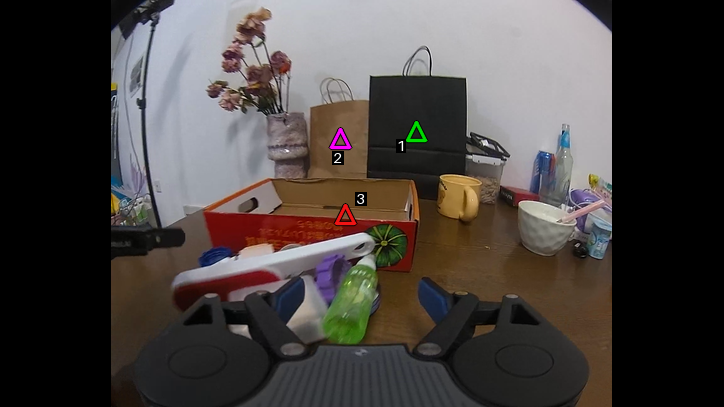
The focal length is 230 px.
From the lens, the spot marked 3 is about 48.7 cm away.
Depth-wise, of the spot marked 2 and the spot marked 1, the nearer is the spot marked 1.
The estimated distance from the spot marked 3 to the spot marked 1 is 27.7 cm.
